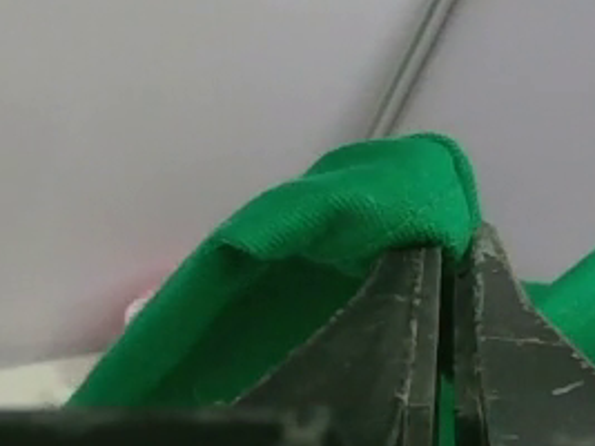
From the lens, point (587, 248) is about 103.6 cm away.
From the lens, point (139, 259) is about 111.7 cm away.
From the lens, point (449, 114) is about 116.0 cm away.
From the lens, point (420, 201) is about 13.8 cm away.
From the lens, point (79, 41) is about 89.3 cm away.
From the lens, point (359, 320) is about 10.3 cm away.
